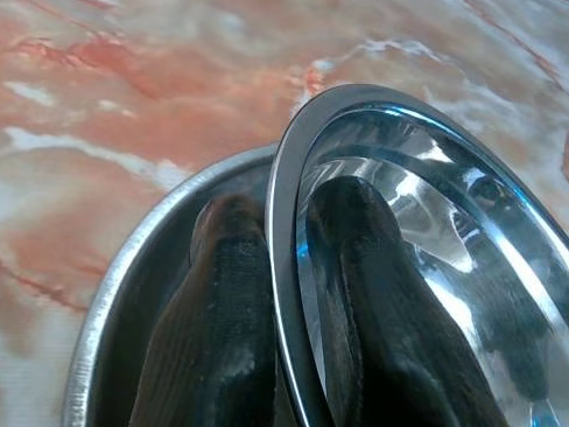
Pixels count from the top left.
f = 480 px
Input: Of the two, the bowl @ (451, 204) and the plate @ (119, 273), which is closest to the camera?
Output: The plate.
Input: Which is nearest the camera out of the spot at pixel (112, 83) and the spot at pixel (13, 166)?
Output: The spot at pixel (13, 166).
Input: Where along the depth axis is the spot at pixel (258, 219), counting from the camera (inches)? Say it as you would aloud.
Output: Three inches.
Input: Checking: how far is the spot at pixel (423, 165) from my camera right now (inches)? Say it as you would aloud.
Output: Six inches.
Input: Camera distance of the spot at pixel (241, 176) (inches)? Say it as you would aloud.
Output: Seven inches.
